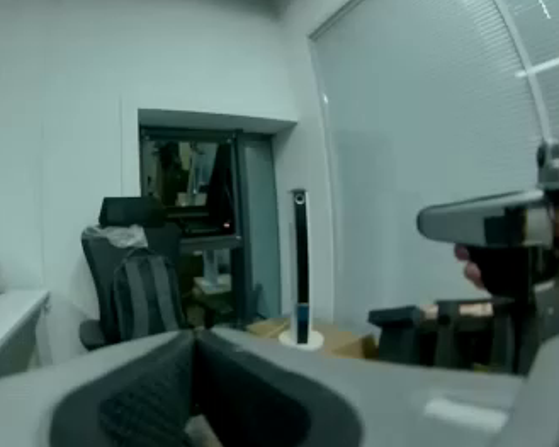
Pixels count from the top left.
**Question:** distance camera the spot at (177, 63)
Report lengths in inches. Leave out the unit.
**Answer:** 59.7

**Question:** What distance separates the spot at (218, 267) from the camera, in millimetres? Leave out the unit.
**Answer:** 3017

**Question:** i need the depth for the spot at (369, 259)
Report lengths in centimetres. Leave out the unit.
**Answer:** 176.0

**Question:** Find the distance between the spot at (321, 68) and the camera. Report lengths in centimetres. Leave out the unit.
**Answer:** 186.4

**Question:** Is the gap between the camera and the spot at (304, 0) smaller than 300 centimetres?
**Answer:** yes

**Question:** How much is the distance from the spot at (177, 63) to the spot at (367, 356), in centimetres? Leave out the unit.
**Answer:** 203.8

